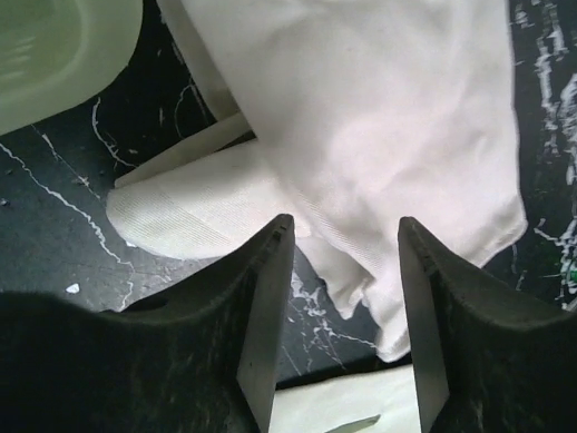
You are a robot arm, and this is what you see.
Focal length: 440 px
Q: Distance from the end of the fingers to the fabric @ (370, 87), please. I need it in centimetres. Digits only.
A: 5.6
